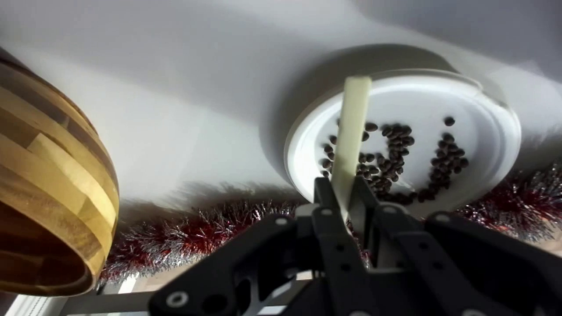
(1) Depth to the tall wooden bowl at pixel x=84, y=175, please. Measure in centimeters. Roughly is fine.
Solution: 28 cm
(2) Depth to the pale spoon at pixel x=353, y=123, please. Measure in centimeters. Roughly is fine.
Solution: 15 cm
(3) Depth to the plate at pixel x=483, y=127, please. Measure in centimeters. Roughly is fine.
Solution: 30 cm
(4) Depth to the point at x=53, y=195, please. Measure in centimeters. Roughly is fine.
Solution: 25 cm
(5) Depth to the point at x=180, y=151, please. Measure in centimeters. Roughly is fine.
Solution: 39 cm
